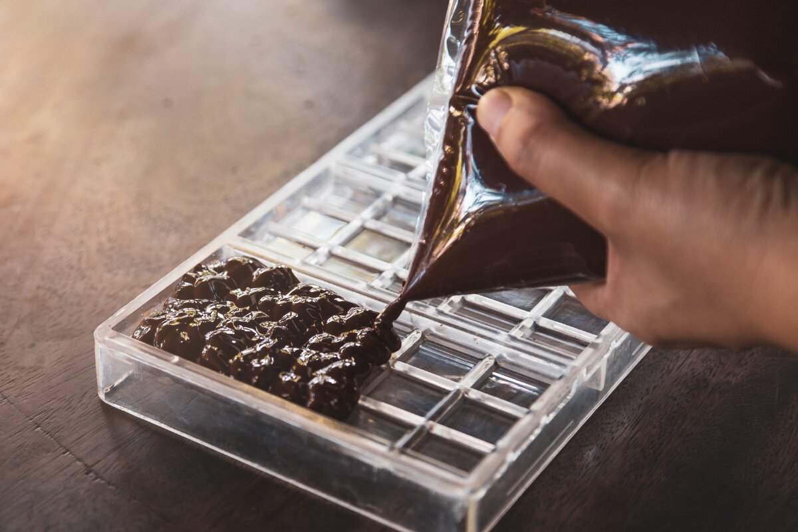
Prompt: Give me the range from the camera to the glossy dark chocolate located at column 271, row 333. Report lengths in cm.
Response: 50.4

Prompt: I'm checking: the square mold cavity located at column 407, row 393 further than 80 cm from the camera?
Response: No.

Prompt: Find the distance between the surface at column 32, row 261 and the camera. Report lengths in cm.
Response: 58.9

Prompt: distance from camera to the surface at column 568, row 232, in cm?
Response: 46.6

